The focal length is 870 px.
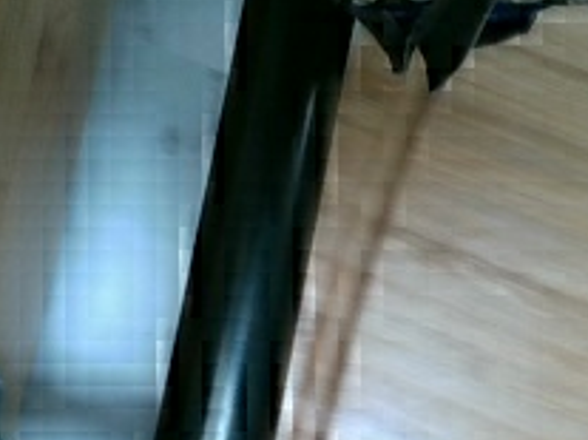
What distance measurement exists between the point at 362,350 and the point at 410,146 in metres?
0.06

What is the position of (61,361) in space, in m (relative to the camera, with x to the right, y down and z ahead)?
(-0.060, 0.037, 0.224)

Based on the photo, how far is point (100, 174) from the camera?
0.23 metres

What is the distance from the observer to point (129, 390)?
0.738ft

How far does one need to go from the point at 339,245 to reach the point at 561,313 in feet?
0.19

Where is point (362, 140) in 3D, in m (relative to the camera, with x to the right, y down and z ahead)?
(0.018, -0.021, 0.232)

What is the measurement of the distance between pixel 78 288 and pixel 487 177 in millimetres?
110

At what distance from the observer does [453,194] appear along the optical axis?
22.9 cm

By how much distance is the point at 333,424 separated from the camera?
22.4cm

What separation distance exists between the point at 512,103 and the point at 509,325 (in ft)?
0.19

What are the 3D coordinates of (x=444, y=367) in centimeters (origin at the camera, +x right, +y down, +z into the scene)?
(3.8, 3.7, 22.4)

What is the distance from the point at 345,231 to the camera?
0.749 feet

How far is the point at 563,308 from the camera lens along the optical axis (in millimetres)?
228

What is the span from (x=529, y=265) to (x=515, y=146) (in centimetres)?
3.1

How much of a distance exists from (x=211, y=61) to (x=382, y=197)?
60 mm

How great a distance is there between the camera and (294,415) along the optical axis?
0.22 meters

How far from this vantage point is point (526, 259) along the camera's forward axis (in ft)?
0.75

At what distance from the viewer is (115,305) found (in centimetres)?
22.8
